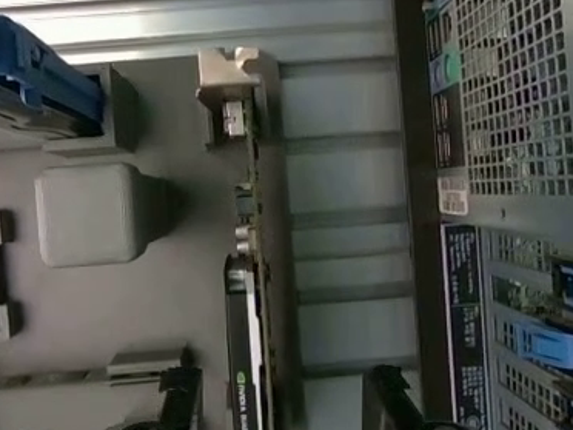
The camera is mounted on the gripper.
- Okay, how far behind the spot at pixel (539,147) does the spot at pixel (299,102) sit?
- 11 centimetres
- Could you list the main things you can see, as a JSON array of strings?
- ["graphics card standing on edge", "grey rounded block", "grey tray with slots", "blue plastic part in a holder", "perforated metal panel", "blue latch", "black gripper fingers"]
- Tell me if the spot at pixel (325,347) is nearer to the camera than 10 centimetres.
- nope
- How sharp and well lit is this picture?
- It is a slightly soft, low-resolution image with fairly even but muted lighting.
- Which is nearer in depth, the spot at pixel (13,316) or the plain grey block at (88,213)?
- the plain grey block at (88,213)
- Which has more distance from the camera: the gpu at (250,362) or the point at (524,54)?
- the gpu
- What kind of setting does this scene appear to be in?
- It looks like a workspace with a grey tray or fixture holding parts beside some metal computer hardware.
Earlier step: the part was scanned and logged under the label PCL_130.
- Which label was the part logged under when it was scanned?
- PCL_130
